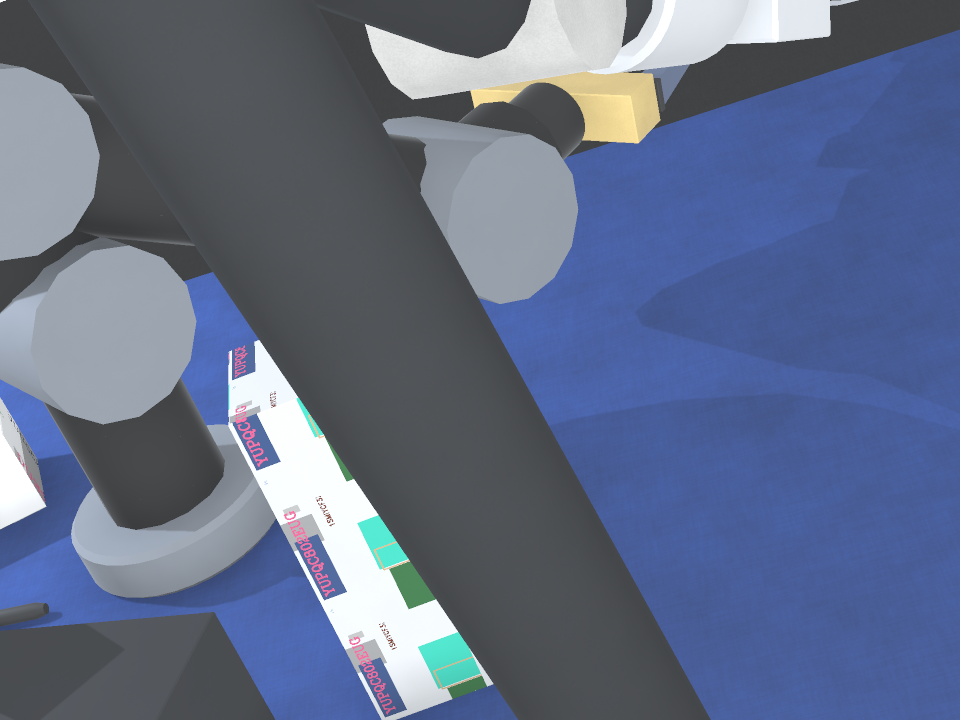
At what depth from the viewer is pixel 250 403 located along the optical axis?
78.2 cm

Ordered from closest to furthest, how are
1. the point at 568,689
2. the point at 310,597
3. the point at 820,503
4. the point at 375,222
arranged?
the point at 375,222 → the point at 568,689 → the point at 820,503 → the point at 310,597

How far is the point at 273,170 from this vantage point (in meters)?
0.377

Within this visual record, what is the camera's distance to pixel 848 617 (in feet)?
2.697

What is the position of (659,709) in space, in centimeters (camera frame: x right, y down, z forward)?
(5.6, 11.0, 52.7)

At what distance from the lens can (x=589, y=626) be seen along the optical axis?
0.493 meters

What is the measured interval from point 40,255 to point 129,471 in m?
0.151

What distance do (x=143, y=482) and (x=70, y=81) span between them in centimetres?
363.0

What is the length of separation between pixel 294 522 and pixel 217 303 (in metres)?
0.581

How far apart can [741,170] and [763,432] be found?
32.8cm

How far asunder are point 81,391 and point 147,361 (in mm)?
44

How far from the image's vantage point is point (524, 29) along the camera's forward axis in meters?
0.602

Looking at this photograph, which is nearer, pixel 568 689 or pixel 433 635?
pixel 568 689

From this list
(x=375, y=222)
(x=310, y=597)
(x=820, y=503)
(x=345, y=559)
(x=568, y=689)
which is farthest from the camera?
(x=310, y=597)

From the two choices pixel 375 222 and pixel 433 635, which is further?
pixel 433 635

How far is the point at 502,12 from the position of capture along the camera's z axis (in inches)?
22.61

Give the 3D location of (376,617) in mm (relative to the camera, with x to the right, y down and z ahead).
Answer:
(-52, 129, 838)

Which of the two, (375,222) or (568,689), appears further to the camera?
(568,689)

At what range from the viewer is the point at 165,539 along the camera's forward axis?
102.6 cm

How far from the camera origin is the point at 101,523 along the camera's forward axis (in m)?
1.067

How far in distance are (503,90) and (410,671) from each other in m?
0.467

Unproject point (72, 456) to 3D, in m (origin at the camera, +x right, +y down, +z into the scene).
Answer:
(-0.299, 0.071, 1.229)

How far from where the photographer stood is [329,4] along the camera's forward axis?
485 millimetres
